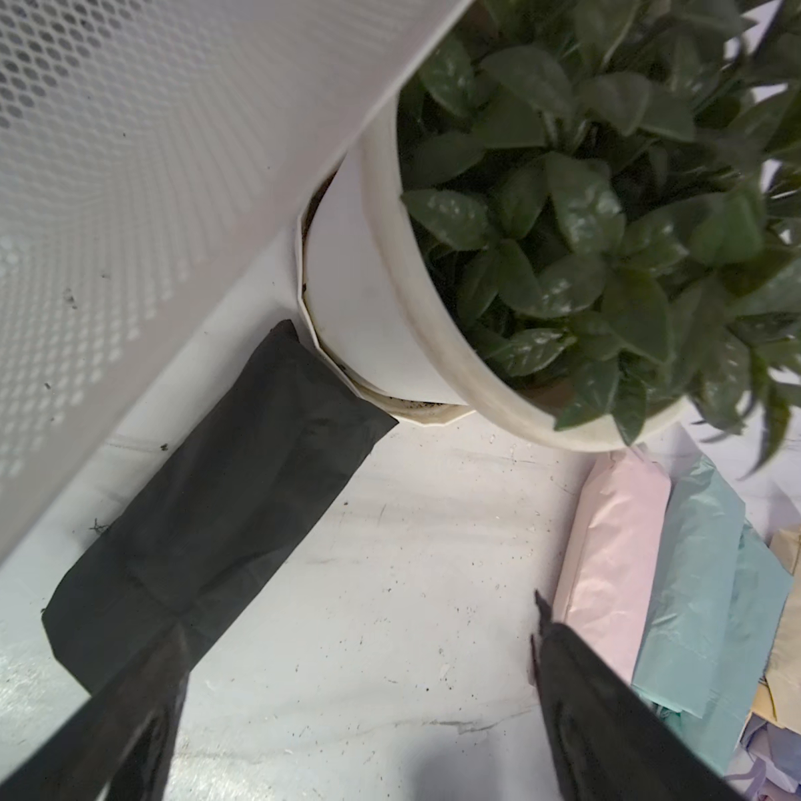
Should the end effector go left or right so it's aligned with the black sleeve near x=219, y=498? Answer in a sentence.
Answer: For the black sleeve near x=219, y=498, it's left.
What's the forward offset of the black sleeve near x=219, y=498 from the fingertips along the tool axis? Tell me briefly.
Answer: Approximately 9.0 centimetres.
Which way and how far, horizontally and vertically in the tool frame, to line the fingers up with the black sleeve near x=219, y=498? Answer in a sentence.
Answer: Go 6.4 centimetres left and 3.5 centimetres down.
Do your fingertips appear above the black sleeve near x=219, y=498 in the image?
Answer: No.
